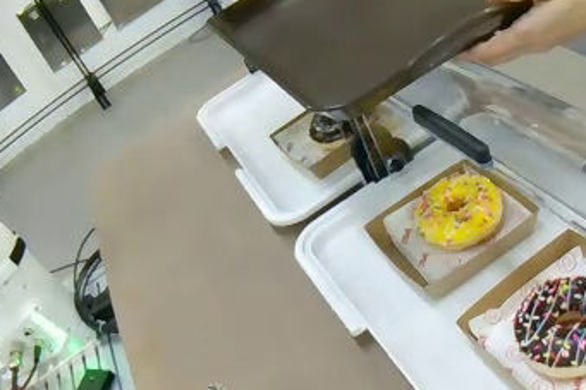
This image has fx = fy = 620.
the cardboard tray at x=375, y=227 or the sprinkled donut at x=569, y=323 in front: sprinkled donut
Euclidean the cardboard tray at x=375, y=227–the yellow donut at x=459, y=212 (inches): 3.8
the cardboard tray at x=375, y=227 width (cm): 14.9
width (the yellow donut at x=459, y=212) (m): 0.089
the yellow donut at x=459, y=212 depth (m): 0.634
